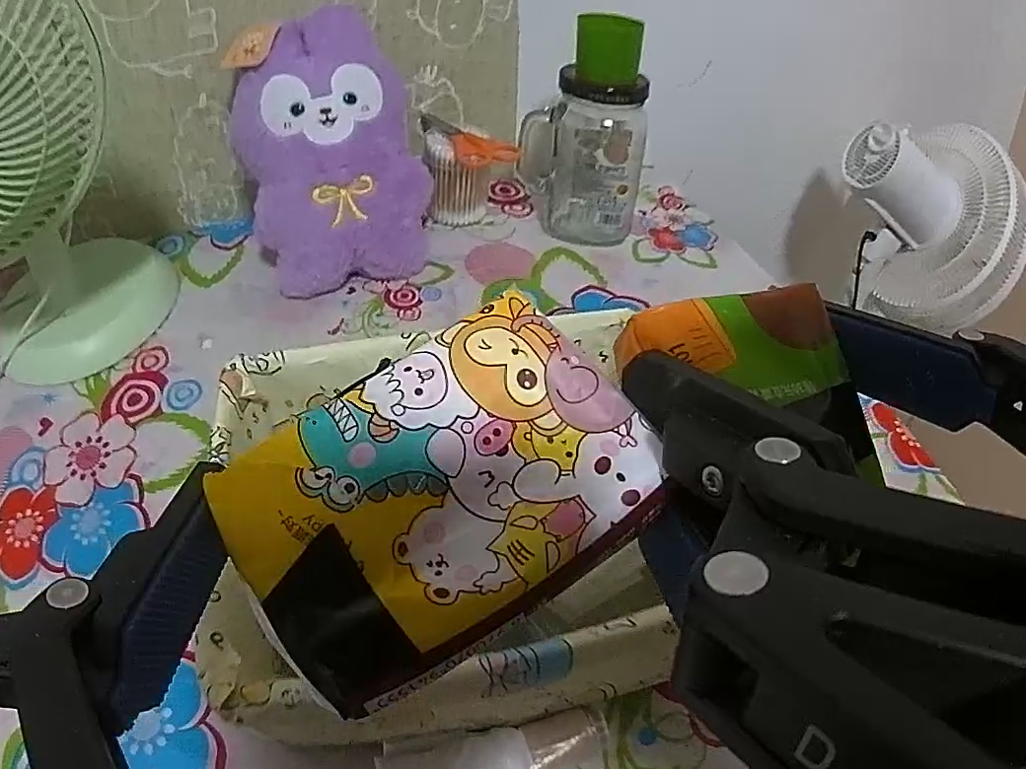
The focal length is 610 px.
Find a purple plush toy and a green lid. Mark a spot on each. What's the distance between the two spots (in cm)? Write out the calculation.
Purple plush toy: at (321, 103), depth ≈ 41.9 cm
Green lid: at (606, 36), depth ≈ 40.2 cm
Gap across the image ≈ 21.5 cm
Depth gap = 41.9 - 40.2 = 1.7 cm
Total distance = √(gap across the image² + depth gap²) = √(21.5² + 1.7²) = 21.6 cm
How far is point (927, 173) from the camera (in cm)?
51.8
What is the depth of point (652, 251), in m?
0.494
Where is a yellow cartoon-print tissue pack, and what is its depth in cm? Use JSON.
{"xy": [419, 508], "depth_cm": 9.6}
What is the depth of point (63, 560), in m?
0.275
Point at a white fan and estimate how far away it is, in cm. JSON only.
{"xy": [951, 196], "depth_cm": 52.7}
